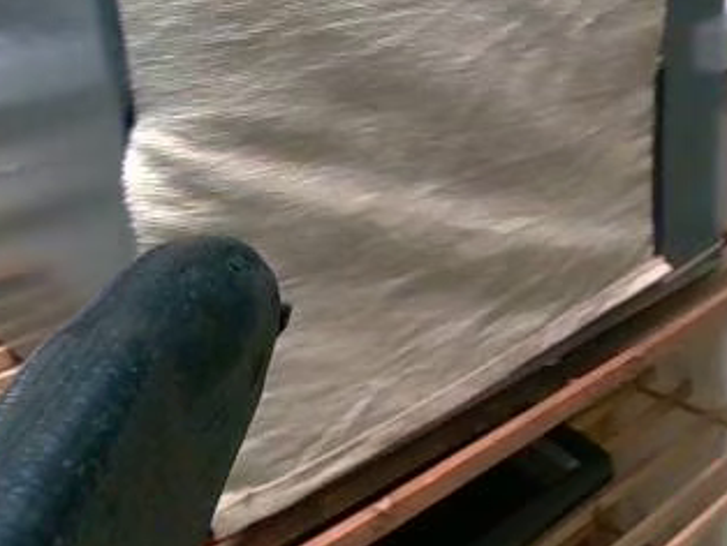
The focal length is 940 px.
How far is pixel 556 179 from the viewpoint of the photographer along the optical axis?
0.50 m

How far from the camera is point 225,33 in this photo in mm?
376

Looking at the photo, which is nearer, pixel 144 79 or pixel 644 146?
pixel 144 79

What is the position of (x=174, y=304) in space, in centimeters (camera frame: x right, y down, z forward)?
(-1.5, 0.2, 8.0)

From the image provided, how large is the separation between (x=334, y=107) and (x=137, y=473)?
34.5 centimetres

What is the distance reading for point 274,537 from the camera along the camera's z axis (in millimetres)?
442

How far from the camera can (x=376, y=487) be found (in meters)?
0.47

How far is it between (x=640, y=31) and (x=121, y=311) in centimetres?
48.9

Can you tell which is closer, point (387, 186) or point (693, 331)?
point (387, 186)

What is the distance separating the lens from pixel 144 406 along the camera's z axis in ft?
0.24

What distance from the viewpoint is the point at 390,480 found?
0.47 meters

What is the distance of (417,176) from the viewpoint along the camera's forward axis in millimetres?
440

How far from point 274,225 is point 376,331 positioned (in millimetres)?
78

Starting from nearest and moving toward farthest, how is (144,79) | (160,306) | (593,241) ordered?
(160,306), (144,79), (593,241)

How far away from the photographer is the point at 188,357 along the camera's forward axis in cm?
7.9

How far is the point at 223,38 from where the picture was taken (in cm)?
37.6

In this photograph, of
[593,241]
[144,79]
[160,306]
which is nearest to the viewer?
[160,306]

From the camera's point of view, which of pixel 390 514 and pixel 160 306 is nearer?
pixel 160 306

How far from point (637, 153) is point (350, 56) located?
0.712ft

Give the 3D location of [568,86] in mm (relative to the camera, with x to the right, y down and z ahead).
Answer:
(109, -99, 485)

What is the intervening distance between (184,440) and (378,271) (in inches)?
14.18

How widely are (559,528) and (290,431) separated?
271 millimetres

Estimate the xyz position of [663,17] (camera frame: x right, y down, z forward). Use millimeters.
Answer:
(174, -149, 522)
